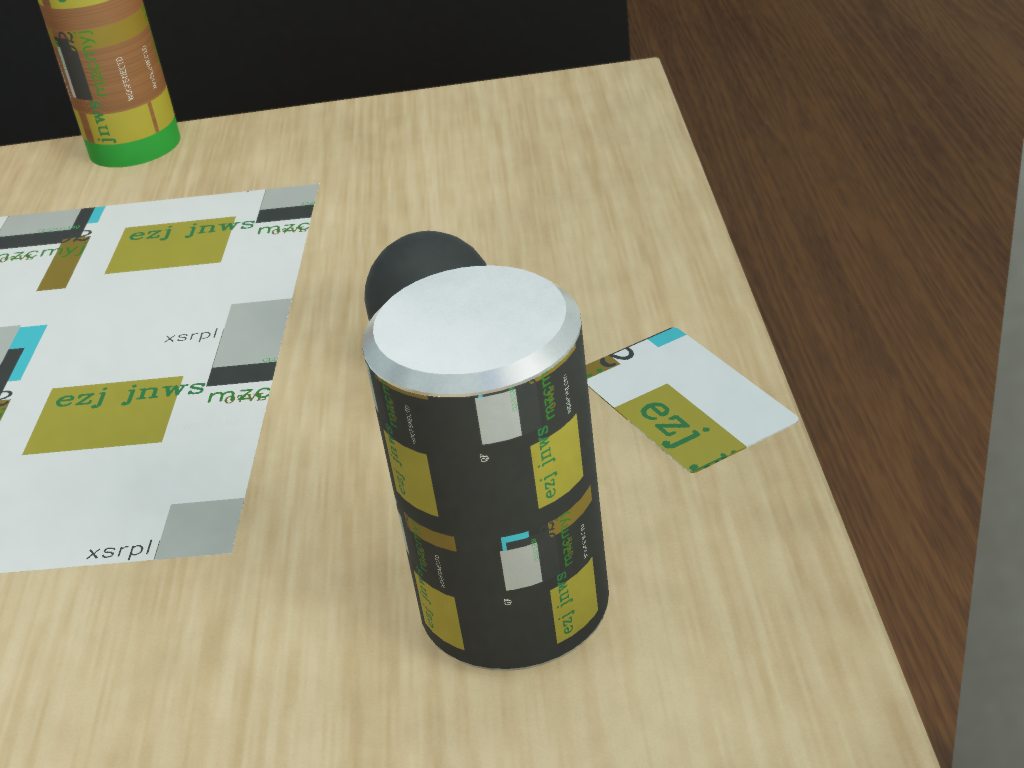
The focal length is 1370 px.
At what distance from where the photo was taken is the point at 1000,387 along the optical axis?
1019mm

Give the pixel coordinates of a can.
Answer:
(492, 462)

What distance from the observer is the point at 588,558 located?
44.3 cm

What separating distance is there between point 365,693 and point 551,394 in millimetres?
131

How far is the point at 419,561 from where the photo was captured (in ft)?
1.443

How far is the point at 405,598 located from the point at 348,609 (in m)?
0.021

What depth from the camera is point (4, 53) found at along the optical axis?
3.525 feet

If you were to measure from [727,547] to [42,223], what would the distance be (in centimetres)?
45.5

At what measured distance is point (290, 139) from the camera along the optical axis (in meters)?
0.812

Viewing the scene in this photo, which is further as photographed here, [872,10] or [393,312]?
[872,10]

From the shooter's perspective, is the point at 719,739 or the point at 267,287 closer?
the point at 719,739

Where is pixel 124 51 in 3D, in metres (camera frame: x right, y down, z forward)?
(-0.218, -0.187, 0.772)

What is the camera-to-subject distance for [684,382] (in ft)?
1.881

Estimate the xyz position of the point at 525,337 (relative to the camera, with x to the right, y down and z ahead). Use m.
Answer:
(0.004, -0.013, 0.397)

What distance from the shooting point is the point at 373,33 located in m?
1.085

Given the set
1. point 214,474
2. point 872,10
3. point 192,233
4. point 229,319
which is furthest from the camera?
point 872,10

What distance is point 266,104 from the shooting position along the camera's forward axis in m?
1.114

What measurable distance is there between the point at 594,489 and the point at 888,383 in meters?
1.412
